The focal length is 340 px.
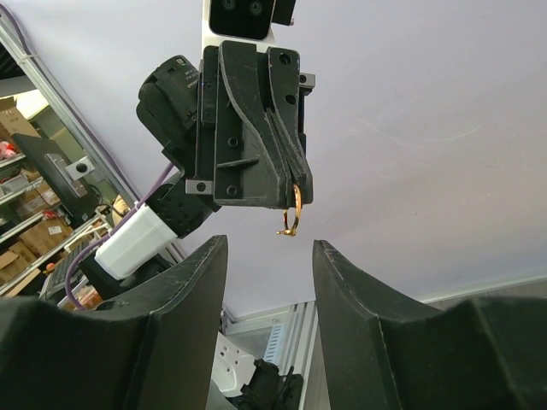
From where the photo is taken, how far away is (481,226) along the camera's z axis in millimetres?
651

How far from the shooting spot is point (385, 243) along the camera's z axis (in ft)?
2.377

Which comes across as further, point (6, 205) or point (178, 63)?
point (6, 205)

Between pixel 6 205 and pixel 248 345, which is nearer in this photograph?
pixel 248 345

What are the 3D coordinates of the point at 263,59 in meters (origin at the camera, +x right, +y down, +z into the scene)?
(-0.007, -0.091, 0.210)

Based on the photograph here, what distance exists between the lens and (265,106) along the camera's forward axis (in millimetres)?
193

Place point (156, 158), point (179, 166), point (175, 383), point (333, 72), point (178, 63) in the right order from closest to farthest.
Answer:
1. point (175, 383)
2. point (178, 63)
3. point (179, 166)
4. point (333, 72)
5. point (156, 158)

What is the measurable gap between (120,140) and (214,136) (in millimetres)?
633

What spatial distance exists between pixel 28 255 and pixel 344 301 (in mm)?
3761

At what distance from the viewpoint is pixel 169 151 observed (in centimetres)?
30.8

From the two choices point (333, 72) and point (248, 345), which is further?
point (248, 345)

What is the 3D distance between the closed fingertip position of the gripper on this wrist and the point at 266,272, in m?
0.724

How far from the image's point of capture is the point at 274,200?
0.477 ft

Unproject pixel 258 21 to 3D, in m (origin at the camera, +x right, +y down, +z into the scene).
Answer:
(-0.011, -0.125, 0.227)

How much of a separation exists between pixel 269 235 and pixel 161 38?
0.465 metres

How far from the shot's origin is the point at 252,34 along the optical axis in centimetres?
23.3

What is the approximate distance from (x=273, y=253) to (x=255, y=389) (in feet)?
1.080

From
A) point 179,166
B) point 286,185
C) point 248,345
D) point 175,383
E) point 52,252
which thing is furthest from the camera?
point 52,252

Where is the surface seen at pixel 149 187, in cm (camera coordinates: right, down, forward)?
(-30.5, -4.2, 81.5)

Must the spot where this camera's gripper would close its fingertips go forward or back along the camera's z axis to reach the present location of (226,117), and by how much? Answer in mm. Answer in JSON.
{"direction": "forward", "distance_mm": 58}

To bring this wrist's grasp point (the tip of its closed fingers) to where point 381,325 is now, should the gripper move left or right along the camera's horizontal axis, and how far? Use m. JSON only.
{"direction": "right", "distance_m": 0.020}

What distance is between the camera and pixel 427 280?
74.7 centimetres

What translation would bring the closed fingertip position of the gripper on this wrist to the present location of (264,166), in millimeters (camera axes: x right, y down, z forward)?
(-2, -36, 12)

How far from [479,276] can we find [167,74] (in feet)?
2.391

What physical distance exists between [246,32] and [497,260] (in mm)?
695

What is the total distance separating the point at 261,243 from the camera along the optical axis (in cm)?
81.0

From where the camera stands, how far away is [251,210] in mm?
767
